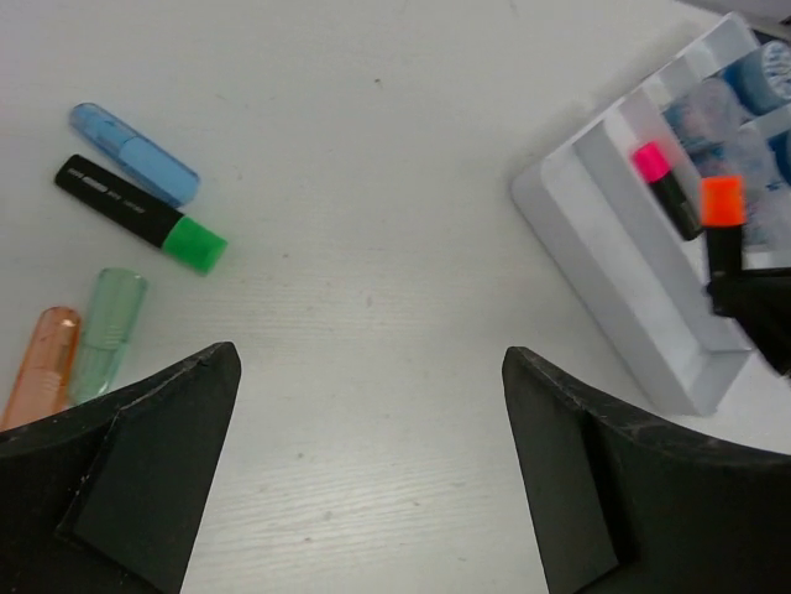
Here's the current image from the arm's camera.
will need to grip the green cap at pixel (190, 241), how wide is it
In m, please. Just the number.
0.033
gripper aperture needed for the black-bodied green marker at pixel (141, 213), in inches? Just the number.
1.0
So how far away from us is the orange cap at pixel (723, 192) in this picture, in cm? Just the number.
33.6
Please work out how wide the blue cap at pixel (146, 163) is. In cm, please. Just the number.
2.4
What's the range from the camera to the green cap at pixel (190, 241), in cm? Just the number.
30.5
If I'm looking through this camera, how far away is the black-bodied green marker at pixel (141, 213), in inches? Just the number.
11.7
